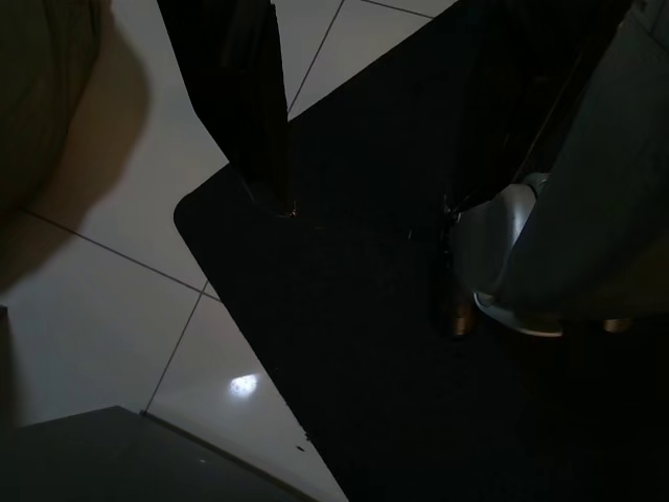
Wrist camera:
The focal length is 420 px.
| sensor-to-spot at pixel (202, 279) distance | 25 inches. |
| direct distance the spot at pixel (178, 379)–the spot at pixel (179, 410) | 2 inches. |
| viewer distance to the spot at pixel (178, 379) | 24 inches. |
